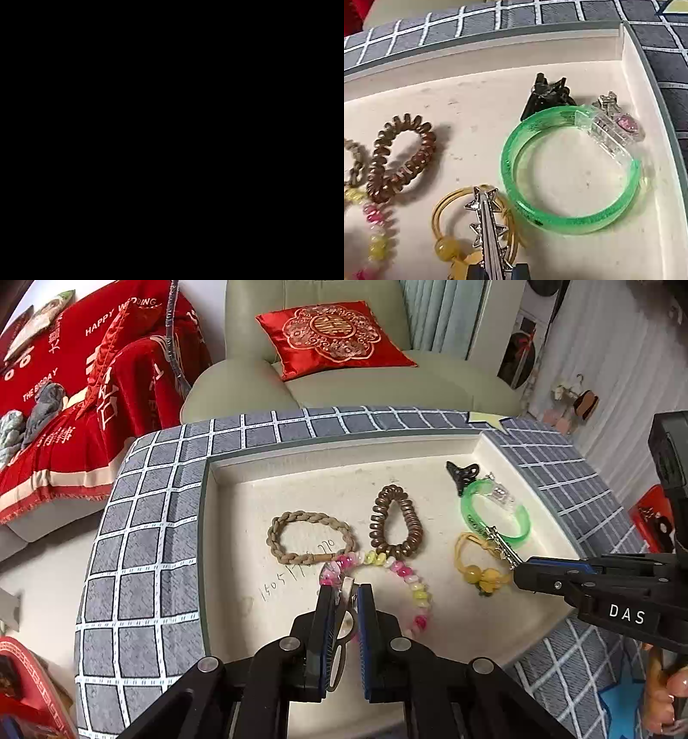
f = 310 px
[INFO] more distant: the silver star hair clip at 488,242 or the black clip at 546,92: black clip
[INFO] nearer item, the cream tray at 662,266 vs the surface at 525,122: cream tray at 662,266
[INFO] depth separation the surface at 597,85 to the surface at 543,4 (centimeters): 8
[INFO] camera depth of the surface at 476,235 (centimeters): 15
